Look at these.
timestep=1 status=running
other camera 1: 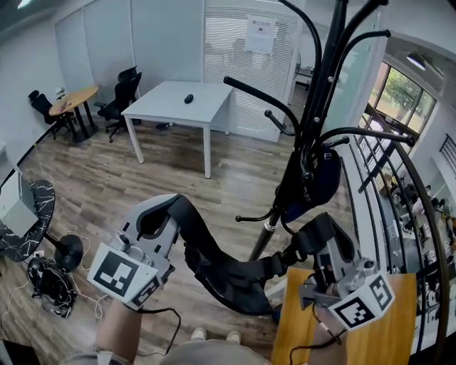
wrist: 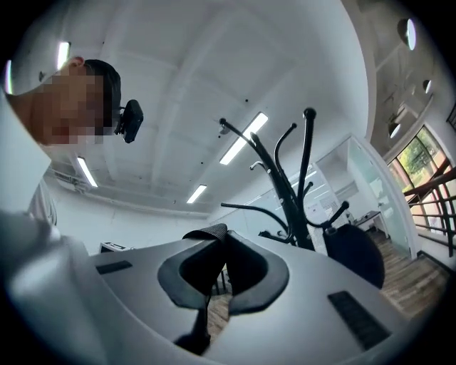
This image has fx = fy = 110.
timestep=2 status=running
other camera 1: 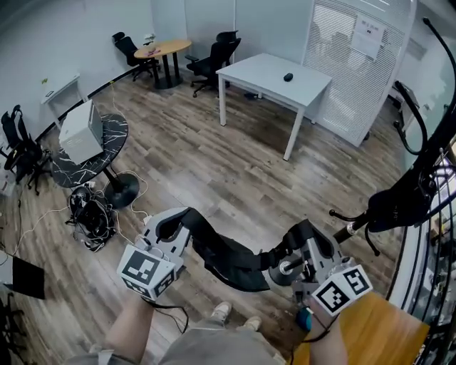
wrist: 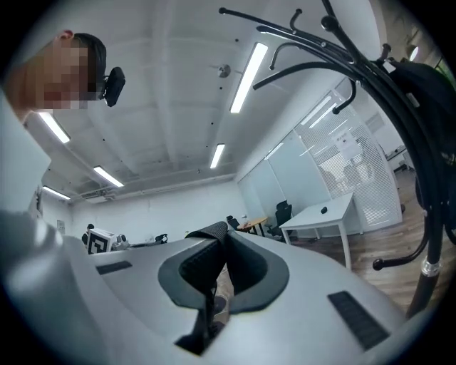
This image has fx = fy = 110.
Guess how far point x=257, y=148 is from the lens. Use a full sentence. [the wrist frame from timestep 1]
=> The distance between the camera and point x=257, y=148 comes out to 1.1 feet.
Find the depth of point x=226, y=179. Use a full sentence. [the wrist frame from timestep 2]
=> The estimated depth of point x=226, y=179 from the camera is 16.2 feet.
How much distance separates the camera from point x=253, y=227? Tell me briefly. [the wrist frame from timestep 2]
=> The depth of point x=253, y=227 is 9.7 feet.
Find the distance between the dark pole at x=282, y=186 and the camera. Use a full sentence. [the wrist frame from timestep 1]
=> The photo places the dark pole at x=282, y=186 at a depth of 0.9 feet.
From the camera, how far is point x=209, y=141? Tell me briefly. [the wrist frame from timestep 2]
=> Point x=209, y=141 sits 12.0 feet from the camera.
